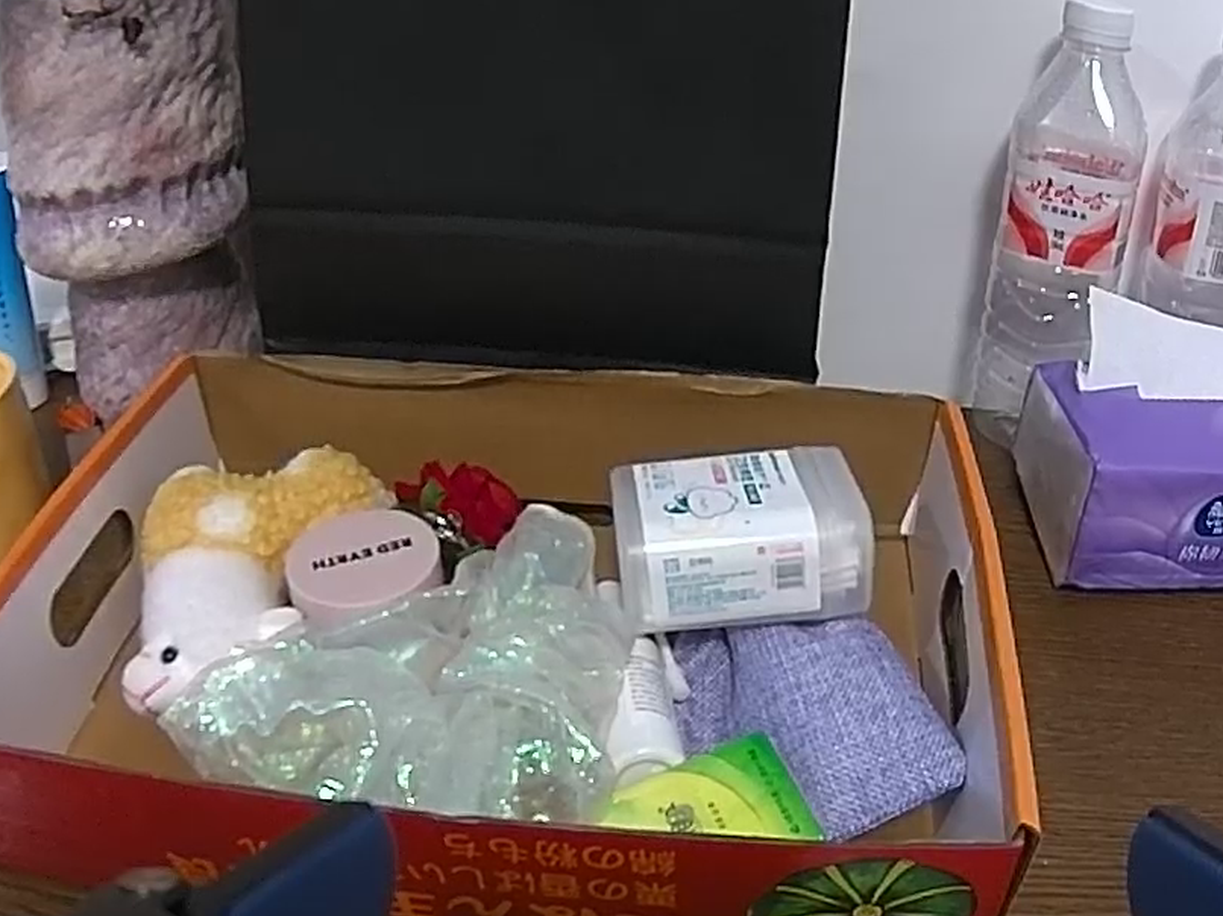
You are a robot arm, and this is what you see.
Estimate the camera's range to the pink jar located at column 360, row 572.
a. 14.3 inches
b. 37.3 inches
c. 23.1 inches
a. 14.3 inches
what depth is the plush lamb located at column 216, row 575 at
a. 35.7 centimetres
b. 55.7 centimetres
a. 35.7 centimetres
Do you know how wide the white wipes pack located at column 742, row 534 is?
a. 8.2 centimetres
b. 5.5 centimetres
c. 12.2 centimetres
a. 8.2 centimetres
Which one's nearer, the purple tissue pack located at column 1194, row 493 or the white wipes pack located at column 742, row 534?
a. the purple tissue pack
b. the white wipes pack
b. the white wipes pack
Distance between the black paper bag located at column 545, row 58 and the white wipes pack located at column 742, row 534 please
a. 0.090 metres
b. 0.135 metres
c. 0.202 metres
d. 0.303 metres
c. 0.202 metres
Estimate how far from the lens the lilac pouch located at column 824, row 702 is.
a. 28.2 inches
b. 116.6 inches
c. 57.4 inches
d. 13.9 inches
d. 13.9 inches
